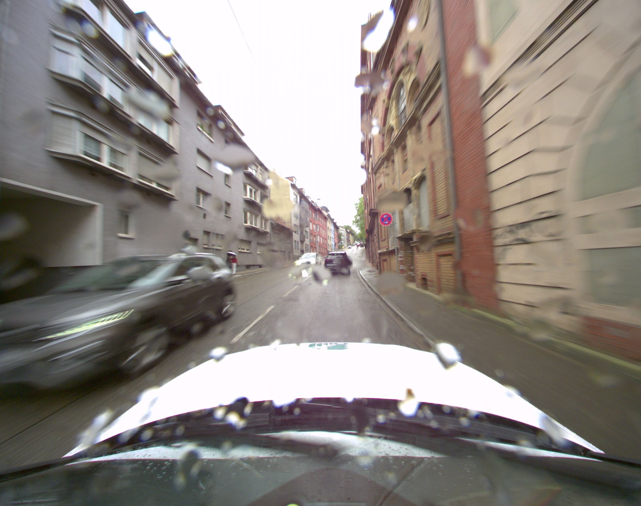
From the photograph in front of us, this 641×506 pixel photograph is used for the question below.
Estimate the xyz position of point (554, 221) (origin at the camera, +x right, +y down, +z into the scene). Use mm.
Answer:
(3500, -445, 3653)

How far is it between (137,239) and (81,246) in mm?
1988

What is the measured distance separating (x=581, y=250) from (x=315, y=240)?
5516 centimetres

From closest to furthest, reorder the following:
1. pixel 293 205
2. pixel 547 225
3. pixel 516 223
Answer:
pixel 547 225
pixel 516 223
pixel 293 205

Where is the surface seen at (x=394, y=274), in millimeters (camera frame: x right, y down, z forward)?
(3297, 1061, 11465)

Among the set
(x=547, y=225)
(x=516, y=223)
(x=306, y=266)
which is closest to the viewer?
(x=547, y=225)

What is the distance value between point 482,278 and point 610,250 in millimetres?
2365

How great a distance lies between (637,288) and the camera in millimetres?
2747

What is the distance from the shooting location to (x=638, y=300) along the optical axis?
2.74 m

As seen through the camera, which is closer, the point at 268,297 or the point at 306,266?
the point at 268,297

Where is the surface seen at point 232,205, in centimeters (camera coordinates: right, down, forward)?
(-821, -400, 2128)

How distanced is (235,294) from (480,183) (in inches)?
249

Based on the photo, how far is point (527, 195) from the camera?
411 centimetres

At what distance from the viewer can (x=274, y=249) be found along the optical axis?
31.1 meters

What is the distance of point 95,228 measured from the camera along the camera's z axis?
9.53 m

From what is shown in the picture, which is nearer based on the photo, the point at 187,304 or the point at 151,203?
the point at 187,304

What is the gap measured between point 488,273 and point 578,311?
177 cm

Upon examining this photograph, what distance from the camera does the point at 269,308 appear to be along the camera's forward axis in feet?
21.9

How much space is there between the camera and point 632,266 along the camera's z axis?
2775 millimetres

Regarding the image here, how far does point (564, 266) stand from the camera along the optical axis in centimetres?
354

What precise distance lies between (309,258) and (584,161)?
20678mm

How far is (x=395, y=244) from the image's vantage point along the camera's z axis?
1161 cm

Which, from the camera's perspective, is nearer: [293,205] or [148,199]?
[148,199]
